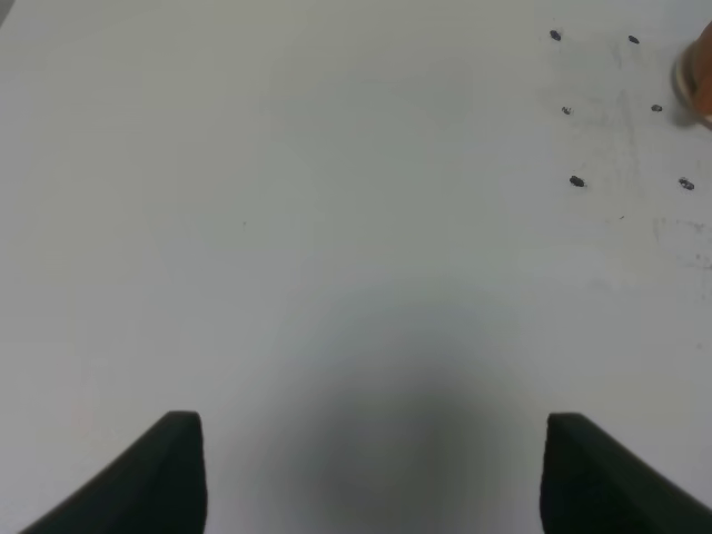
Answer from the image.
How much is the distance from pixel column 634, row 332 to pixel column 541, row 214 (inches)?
3.5 in
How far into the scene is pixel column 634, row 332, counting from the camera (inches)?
14.9 in
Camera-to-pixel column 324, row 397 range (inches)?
13.4 in
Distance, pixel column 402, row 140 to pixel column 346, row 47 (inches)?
3.6 in
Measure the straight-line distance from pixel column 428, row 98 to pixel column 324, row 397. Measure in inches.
8.8 in
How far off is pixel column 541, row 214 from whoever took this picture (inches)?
16.3 in
